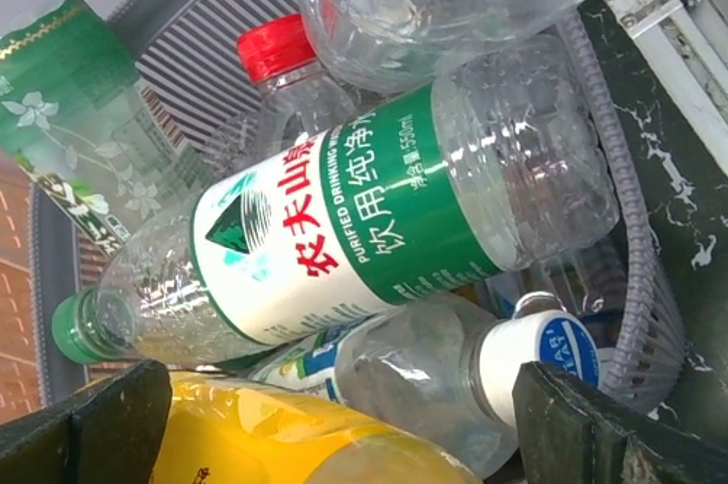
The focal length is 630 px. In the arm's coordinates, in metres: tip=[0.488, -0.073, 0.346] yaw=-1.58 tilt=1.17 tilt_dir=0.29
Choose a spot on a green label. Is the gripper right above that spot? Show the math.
Green label: at (412, 249)
Where the gripper would land: (425, 382)
Offset right in the picture ~ 0.005 m (measured parallel to the ground, though from here the point appears left of the landing spot)
Offset up in the picture ~ 0.036 m
Picture right, in the arm's axes = (cos(yaw), sin(yaw)) = (cos(-1.58), sin(-1.58)) = (-0.009, -1.000)
Picture up, in the arm's axes = (-sin(yaw), cos(yaw)) = (1.000, -0.009)
Move = offset right * picture right + offset up * picture up = 0.005 * (-0.009, -1.000) + 0.036 * (1.000, -0.009) = (0.036, -0.005) m
Goal = tip + move = (0.488, -0.073) + (0.036, -0.005) = (0.524, -0.078) m
Length of the move = sqrt(0.036**2 + (-0.005)**2) = 0.036 m
Lined up (within 0.02 m)? 0.036 >= 0.02, so no
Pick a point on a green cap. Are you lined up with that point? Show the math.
Green cap: at (79, 344)
Where the gripper would land: (425, 382)
Offset right in the picture ~ -0.150 m
Offset up in the picture ~ 0.021 m
Picture right, in the arm's axes = (cos(yaw), sin(yaw)) = (cos(-1.58), sin(-1.58)) = (-0.009, -1.000)
Picture up, in the arm's axes = (-sin(yaw), cos(yaw)) = (1.000, -0.009)
Move = offset right * picture right + offset up * picture up = -0.150 * (-0.009, -1.000) + 0.021 * (1.000, -0.009) = (0.022, 0.150) m
Goal = tip + move = (0.488, -0.073) + (0.022, 0.150) = (0.510, 0.077) m
Length of the move = sqrt(0.022**2 + 0.150**2) = 0.152 m
Lined up (within 0.02 m)? 0.152 >= 0.02, so no
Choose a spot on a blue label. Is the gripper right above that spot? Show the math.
Blue label: at (566, 344)
Where the gripper would land: (425, 382)
Offset right in the picture ~ 0.041 m
Offset up in the picture ~ 0.008 m
Picture right, in the arm's axes = (cos(yaw), sin(yaw)) = (cos(-1.58), sin(-1.58)) = (-0.009, -1.000)
Picture up, in the arm's axes = (-sin(yaw), cos(yaw)) = (1.000, -0.009)
Move = offset right * picture right + offset up * picture up = 0.041 * (-0.009, -1.000) + 0.008 * (1.000, -0.009) = (0.008, -0.041) m
Goal = tip + move = (0.488, -0.073) + (0.008, -0.041) = (0.496, -0.114) m
Length of the move = sqrt(0.008**2 + (-0.041)**2) = 0.042 m
Lined up (within 0.02 m)? 0.042 >= 0.02, so no
